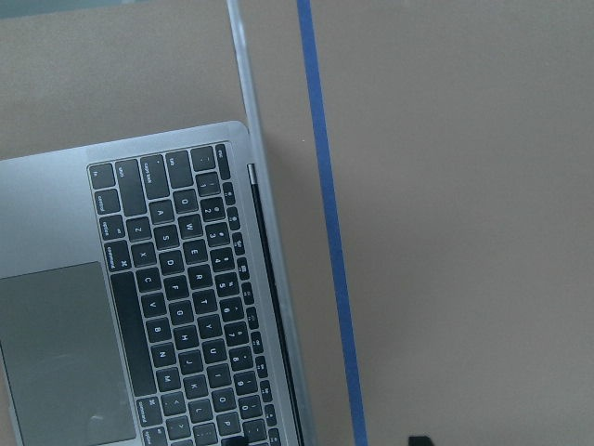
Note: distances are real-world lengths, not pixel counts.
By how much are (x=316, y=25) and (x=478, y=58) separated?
12.9cm

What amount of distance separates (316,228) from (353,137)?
7.6cm

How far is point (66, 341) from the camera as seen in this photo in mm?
319

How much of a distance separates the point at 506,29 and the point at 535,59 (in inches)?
1.29

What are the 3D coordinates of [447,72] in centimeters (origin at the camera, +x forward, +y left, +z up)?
(33.4, -11.7, 11.8)

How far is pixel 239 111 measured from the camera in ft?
1.077

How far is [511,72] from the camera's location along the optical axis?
1.100 ft

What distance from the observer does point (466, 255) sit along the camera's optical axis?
0.340 m

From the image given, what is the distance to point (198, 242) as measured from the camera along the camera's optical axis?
0.318m

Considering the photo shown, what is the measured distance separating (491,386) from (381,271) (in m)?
0.128

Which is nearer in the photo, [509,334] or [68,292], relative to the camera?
[68,292]

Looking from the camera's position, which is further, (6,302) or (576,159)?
(576,159)

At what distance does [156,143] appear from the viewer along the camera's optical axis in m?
0.319

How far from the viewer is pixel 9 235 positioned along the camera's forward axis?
12.36 inches

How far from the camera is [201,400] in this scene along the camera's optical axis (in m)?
0.321

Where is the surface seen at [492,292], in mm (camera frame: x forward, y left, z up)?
(342, -155, -54)

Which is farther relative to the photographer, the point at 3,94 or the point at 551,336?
the point at 551,336

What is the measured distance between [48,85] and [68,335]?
0.618ft

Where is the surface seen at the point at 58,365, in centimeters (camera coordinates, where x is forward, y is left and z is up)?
(31.9, 17.7, -10.5)

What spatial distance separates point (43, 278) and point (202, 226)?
12.3 centimetres

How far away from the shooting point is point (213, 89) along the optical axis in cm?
32.8
